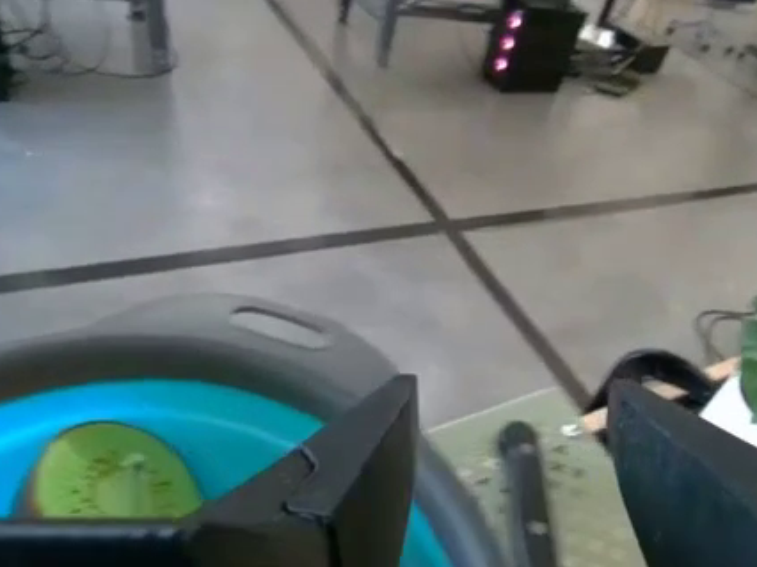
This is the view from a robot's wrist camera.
<question>If something struck the green fruit at (111, 473) on its left as seen in the photo, would the green fruit at (111, 473) move toward the edge or the middle of the frame?</question>
<answer>the middle</answer>
<question>For the green fruit at (111, 473) to stay on its side of the gripper but get farther away, must it move left or right in the camera's view?</question>
<answer>left</answer>
